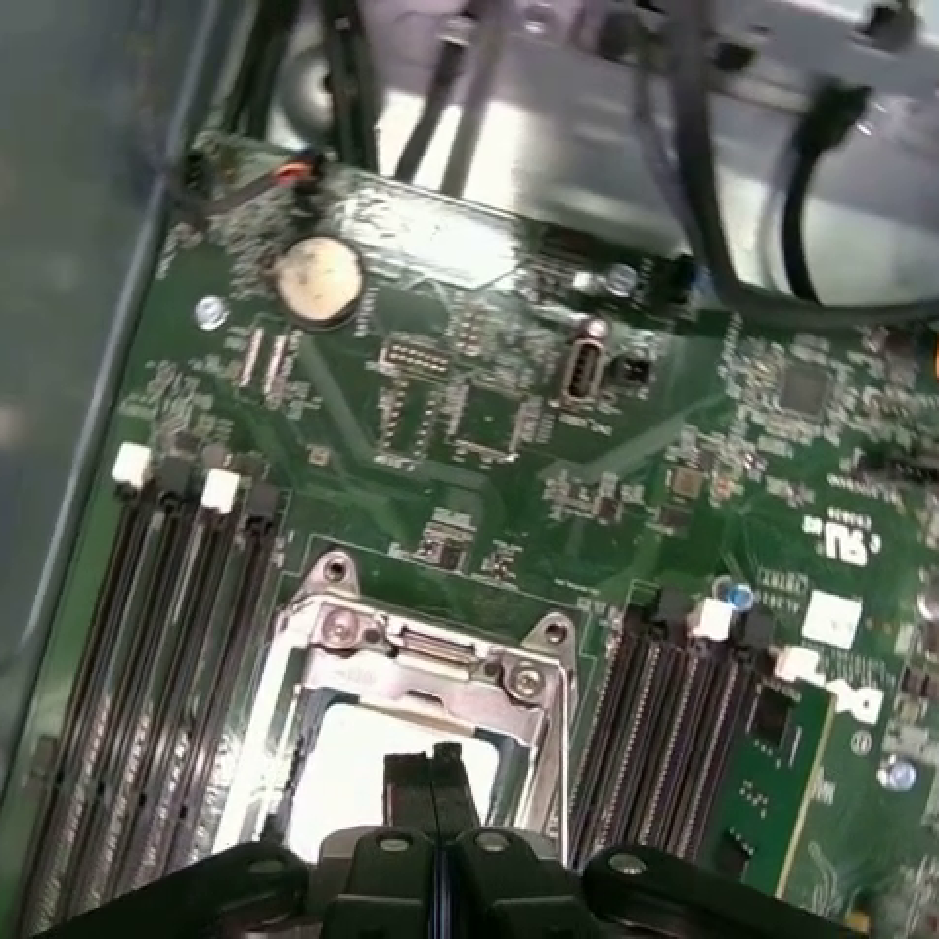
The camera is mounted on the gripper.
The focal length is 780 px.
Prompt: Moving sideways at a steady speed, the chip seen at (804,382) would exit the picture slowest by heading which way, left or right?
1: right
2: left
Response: 2

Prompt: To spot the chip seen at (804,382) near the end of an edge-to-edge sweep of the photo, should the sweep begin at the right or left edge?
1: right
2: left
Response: 2

